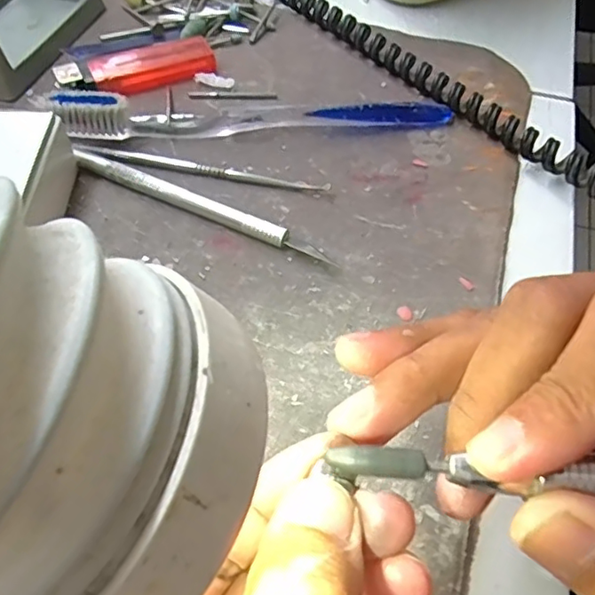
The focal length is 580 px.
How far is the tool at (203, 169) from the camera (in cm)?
26.1
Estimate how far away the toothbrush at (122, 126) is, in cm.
27.1
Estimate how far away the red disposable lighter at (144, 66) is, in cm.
29.5
